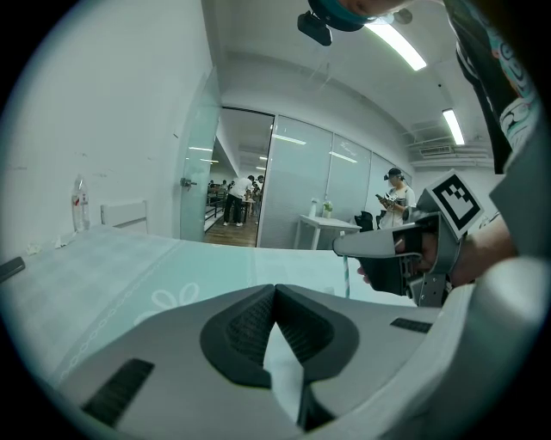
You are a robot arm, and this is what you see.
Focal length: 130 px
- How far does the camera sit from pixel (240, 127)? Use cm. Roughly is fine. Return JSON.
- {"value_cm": 234}
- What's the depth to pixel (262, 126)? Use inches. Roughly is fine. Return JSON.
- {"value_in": 86}
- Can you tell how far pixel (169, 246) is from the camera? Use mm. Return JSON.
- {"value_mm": 364}
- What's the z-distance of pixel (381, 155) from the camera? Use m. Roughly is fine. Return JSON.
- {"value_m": 2.34}
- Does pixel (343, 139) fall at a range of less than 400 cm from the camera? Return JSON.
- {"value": true}
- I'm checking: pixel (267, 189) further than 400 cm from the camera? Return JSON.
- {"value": false}
